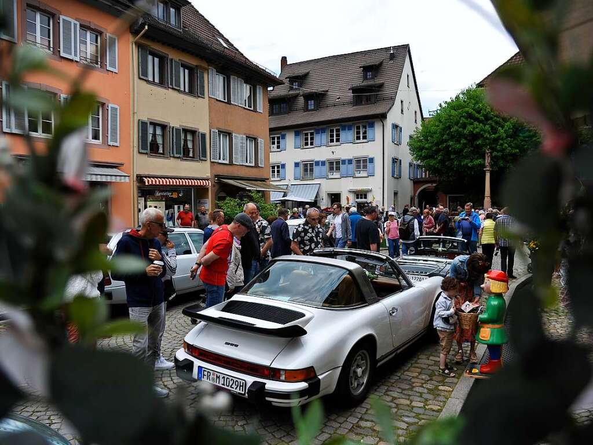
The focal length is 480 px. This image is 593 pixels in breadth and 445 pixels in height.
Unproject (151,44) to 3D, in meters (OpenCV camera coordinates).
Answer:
(-5.56, -6.81, 18.28)

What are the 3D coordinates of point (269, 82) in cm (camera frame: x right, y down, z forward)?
(-142, -736, 2511)

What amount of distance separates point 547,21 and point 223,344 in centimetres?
432

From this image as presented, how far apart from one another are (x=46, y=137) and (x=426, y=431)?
550 mm

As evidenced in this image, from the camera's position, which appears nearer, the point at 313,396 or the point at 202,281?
the point at 313,396

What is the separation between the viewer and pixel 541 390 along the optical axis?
44 cm

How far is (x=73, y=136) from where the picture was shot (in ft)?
1.50

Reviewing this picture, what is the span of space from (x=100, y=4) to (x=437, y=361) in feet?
51.3

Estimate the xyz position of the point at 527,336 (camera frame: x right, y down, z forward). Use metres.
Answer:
(0.22, 0.11, 0.46)

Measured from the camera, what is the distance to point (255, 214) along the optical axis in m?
9.46

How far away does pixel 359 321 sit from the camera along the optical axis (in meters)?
4.78

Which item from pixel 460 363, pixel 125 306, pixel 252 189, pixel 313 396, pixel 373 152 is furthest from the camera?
pixel 373 152

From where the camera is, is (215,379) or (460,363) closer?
(215,379)

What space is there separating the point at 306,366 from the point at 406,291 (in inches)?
93.6

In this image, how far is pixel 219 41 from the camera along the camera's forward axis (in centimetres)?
2377

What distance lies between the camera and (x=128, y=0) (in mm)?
783

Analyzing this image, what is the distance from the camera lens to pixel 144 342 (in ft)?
7.11

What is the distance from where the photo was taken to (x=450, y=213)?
31.7m

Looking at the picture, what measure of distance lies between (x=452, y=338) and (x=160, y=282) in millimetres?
3401

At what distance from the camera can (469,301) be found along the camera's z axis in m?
6.16

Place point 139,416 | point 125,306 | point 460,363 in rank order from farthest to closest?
point 125,306 > point 460,363 > point 139,416

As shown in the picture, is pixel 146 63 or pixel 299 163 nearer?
pixel 146 63

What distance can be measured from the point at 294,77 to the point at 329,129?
7447 mm
